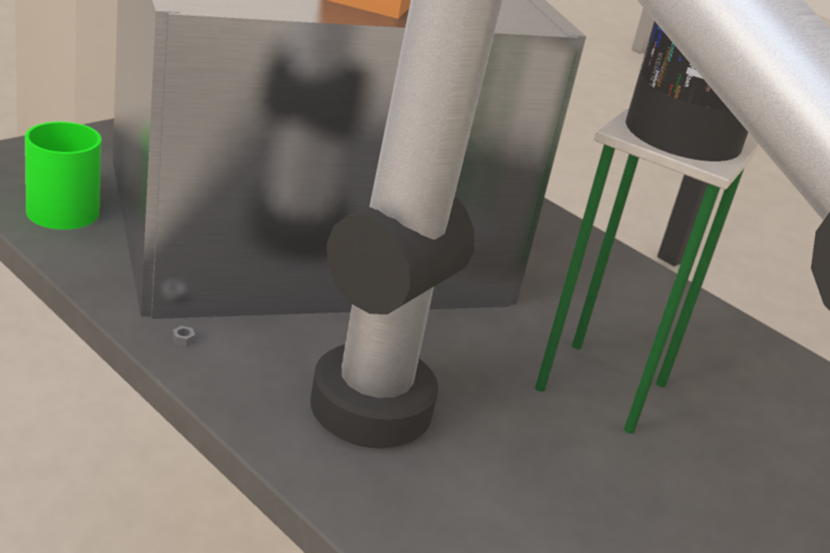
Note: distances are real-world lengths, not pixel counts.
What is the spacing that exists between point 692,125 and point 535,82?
0.559 feet

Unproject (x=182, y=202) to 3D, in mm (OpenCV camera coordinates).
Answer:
(-182, -58, 869)

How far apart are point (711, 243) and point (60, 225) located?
57.5cm

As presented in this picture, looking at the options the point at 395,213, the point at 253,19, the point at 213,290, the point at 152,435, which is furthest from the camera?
the point at 152,435

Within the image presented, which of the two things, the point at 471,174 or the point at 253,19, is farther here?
the point at 471,174

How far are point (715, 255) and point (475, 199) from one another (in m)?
2.140

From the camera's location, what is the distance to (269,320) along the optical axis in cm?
94.7

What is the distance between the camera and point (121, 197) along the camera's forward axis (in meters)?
1.059

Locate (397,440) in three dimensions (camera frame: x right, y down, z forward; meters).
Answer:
(-0.013, 0.122, 0.825)

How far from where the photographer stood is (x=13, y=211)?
1.026 m

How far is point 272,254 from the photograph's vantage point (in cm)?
92.1

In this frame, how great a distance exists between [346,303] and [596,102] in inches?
115.95

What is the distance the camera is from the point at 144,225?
87.8cm

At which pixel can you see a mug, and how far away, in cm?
[62,174], 98.4 cm

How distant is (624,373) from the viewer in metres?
0.969

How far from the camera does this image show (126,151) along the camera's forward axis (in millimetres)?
1002

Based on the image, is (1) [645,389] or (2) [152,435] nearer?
(1) [645,389]

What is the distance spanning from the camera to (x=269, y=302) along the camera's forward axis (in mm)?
946
